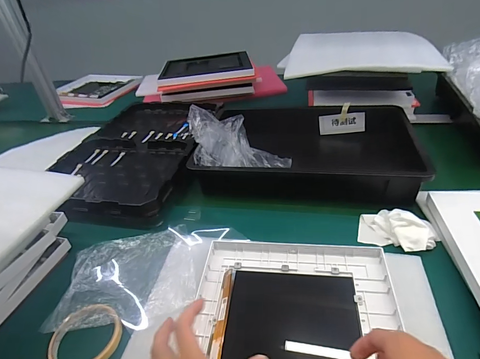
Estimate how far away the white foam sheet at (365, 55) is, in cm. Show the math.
Opposite edges: (278, 67), (446, 59)
True size ~ 41.8 cm
Size in the image = sqrt((446 - 278)**2 + (67 - 59)**2) = 168 px
Focal length ~ 310 px
Distance = focal length * true size / size in the image = 310 * 41.8 / 168 = 77.1 cm
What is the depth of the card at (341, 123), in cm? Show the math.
Opposite edges: (318, 126), (365, 121)
True size ~ 11.5 cm
Size in the image = sqrt((365 - 318)**2 + (126 - 121)**2) = 47 px
Distance = focal length * true size / size in the image = 310 * 11.5 / 47 = 75.9 cm
